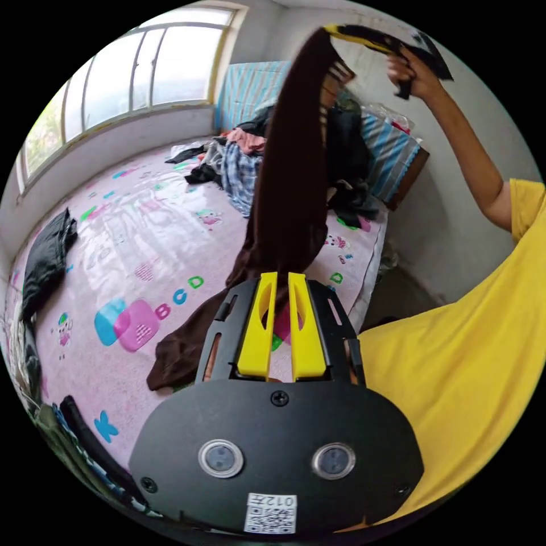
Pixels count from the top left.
(1) Compute the depth of the point at (190, 201) in camera coordinates. Reply in plain English.
Solution: Maybe 26.5 inches.
(2) I'd like the distance from the camera to the point at (381, 186). Reply in plain English.
Solution: The depth is 41.0 inches.
(3) Which one is less deep in the scene, the point at (213, 281) or the point at (184, 236)? Reply in plain English.
Solution: It looks like the point at (213, 281) is nearer.
(4) What's the camera's distance to the point at (156, 183)? Reply in plain English.
Solution: It's 28.9 inches away.
(5) Depth to the point at (335, 281), please. Reply in plain English.
Solution: It's 21.5 inches away.
(6) Quick check: how far is the point at (337, 213) from the point at (190, 201)? Reply in plain English.
Solution: Just about 31.6 inches.
(7) How far does the point at (381, 186) sit from the point at (213, 281)? Reply in plain English.
Solution: Approximately 57.7 inches.
(8) Not the pixel distance, the real one: how far is the point at (335, 281) from the point at (156, 183)? Reply in plain English.
Solution: 45.7 inches or so.
